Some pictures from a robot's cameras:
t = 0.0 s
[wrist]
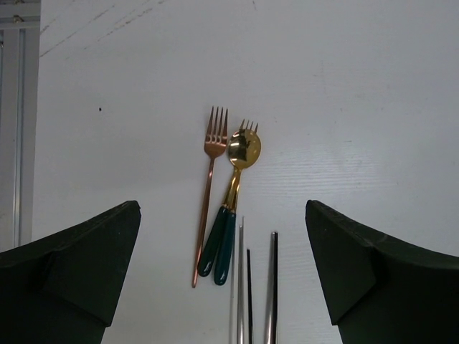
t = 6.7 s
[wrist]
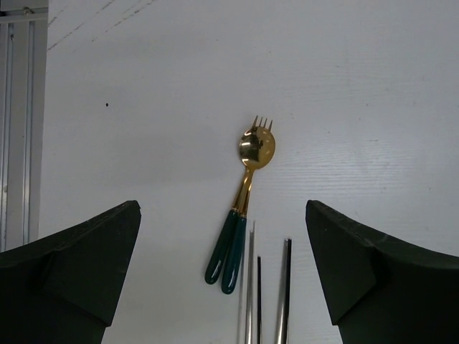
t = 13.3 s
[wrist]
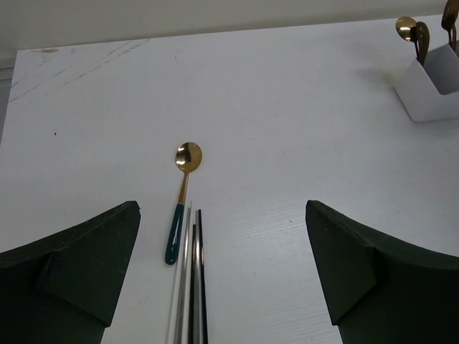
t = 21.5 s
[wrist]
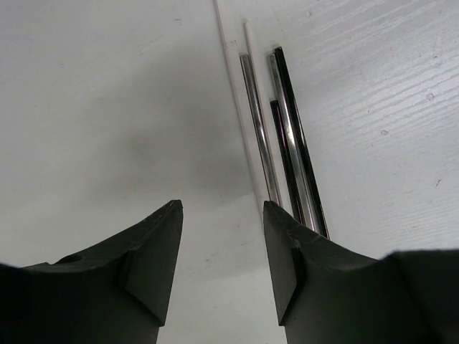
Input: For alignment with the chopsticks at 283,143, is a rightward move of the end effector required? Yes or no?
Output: yes
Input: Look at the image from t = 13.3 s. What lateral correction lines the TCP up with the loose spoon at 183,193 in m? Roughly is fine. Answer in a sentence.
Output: My estimate is 0.07 metres left.
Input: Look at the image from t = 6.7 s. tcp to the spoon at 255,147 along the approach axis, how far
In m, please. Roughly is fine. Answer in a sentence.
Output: I'd say 0.14 metres.
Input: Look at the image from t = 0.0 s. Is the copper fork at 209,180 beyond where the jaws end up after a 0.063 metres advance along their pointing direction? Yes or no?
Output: yes
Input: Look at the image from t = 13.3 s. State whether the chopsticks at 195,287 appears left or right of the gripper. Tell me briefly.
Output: left
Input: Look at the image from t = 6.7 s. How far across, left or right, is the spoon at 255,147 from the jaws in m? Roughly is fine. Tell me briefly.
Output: 0.03 metres right or so.
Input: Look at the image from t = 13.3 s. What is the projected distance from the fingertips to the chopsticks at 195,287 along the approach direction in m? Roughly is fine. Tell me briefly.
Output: 0.03 metres along the approach axis.
